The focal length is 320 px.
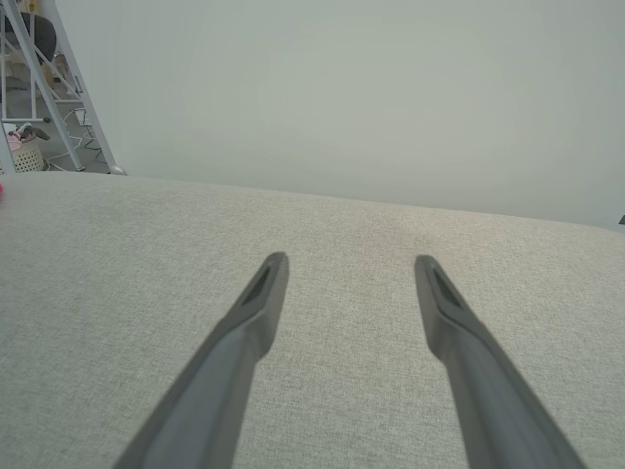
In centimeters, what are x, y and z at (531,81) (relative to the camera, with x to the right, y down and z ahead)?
(34.6, -24.2, 47.1)

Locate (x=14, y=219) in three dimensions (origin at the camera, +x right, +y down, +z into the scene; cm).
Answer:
(-37.6, -1.9, 42.1)

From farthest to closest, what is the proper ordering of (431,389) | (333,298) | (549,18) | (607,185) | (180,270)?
(607,185) → (549,18) → (180,270) → (333,298) → (431,389)

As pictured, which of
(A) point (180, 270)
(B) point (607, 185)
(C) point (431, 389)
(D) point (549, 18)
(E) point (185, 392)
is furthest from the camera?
(B) point (607, 185)

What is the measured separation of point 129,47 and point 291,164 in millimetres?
387

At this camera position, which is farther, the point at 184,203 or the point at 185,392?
the point at 184,203

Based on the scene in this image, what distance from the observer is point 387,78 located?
53.4 cm

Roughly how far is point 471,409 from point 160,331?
0.264 m

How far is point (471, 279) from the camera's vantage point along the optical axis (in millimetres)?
311

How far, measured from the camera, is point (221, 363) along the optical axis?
7.1cm

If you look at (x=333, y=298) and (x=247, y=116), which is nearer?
(x=333, y=298)

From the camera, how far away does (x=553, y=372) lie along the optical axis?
0.228 metres

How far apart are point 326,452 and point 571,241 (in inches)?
15.18

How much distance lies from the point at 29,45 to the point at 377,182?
1417mm

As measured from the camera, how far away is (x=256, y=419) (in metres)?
0.213

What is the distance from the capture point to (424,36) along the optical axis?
482 mm

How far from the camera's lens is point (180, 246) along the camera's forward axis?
0.361 meters

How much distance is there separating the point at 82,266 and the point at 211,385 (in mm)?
346

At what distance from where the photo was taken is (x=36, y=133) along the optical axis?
1389 millimetres

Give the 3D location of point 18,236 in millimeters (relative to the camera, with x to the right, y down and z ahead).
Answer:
(-342, 3, 388)

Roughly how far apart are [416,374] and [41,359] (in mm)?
287

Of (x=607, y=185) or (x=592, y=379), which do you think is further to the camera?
(x=607, y=185)

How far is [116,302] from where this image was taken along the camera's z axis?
0.975 ft
